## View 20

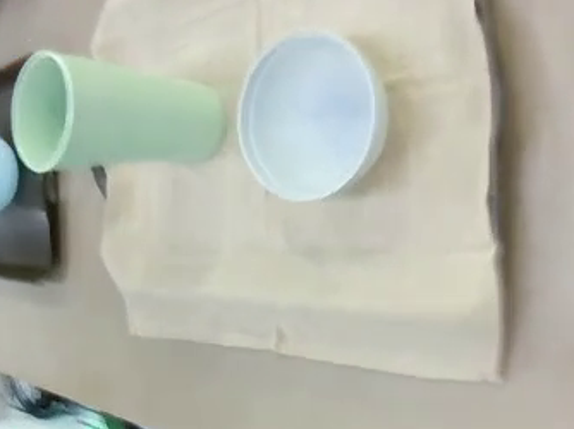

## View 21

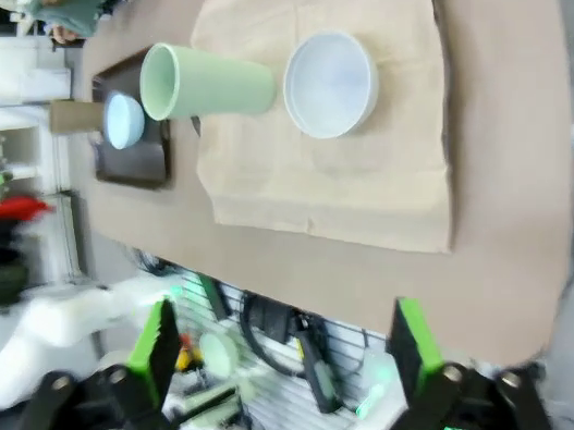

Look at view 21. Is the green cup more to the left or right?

left

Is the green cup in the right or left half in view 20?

left

